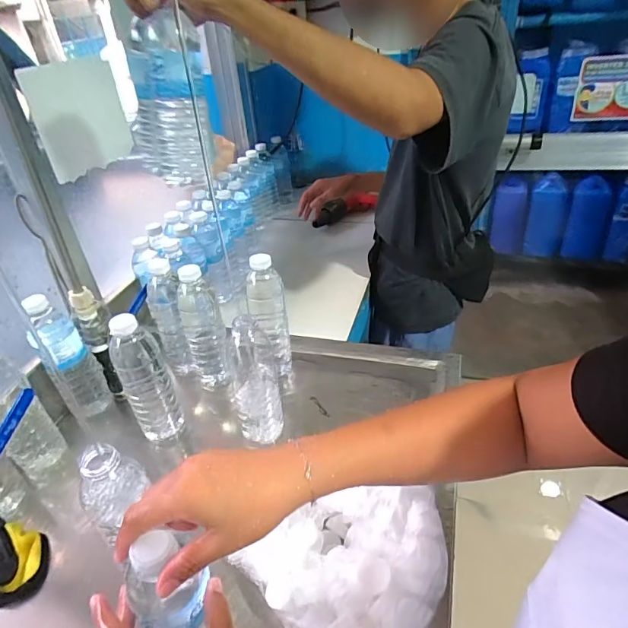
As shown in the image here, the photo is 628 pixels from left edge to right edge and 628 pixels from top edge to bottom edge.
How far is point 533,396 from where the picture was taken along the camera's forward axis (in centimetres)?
36.7

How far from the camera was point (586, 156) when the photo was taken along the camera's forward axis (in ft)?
4.140

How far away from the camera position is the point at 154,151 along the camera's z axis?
0.636m

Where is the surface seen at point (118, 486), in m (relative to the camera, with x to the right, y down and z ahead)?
(-0.185, 0.163, 0.422)

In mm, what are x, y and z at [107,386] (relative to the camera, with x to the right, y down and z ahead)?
(-333, 117, 720)

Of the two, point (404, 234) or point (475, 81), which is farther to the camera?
point (404, 234)

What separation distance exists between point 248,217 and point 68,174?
42.2 cm

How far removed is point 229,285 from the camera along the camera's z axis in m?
1.046

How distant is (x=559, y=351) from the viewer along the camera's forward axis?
2.091 metres

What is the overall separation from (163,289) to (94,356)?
149 millimetres

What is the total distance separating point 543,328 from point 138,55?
218.3 centimetres

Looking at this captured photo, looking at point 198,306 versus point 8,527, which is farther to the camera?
point 198,306

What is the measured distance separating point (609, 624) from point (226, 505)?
0.232m

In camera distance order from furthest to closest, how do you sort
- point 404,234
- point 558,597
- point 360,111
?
point 404,234 > point 360,111 > point 558,597

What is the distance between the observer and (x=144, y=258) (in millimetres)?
865

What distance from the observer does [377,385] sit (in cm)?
71.3

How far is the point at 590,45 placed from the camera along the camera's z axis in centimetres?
186.7

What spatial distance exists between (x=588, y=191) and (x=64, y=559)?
241.3cm

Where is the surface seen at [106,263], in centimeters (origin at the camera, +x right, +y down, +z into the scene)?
(-38.8, -9.5, 83.4)

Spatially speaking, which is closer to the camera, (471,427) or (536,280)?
(471,427)

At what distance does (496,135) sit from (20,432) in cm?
82.6

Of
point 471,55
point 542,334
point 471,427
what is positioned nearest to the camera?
point 471,427

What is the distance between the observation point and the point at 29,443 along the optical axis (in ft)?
1.950
